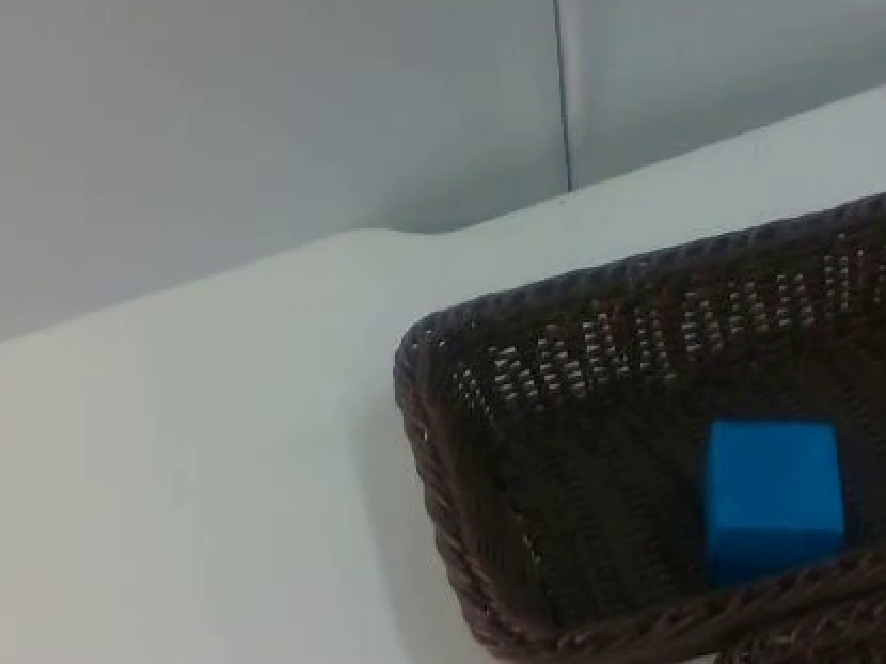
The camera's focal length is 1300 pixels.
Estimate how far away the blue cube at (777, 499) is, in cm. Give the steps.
Actual span ≈ 5.2 cm
Endpoints: (705, 503), (841, 497)
Span in the image = √((841 − 705)² + (503 − 497)²) = 136 px
Distance = focal length × actual span ÷ span in the image = 1300 × 5.2 ÷ 136 = 49.7 cm
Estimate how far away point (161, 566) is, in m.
0.589
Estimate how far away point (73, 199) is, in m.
0.649
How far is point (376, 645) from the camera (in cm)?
55.3
